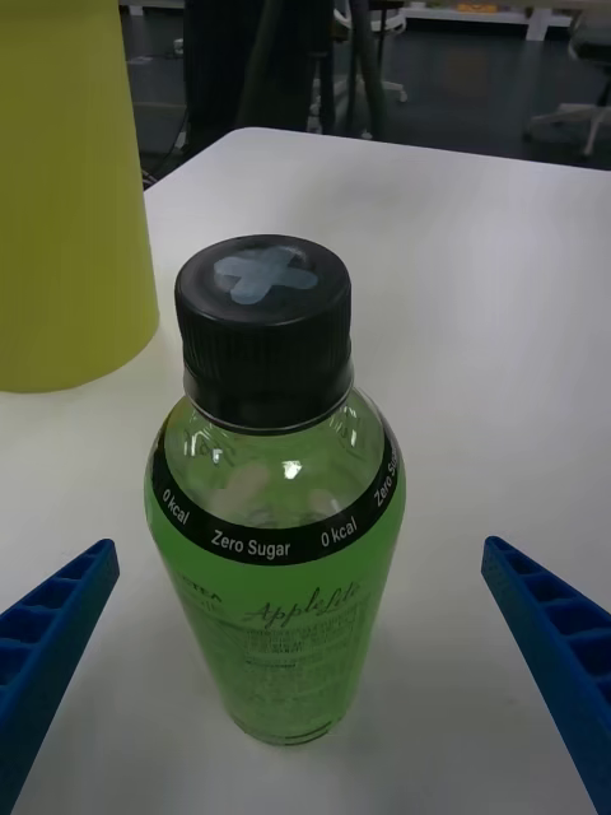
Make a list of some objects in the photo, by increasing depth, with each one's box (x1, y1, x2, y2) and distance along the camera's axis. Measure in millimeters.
1. green bottle: [145, 236, 405, 745], 95 mm
2. yellow-green container: [0, 0, 158, 391], 325 mm

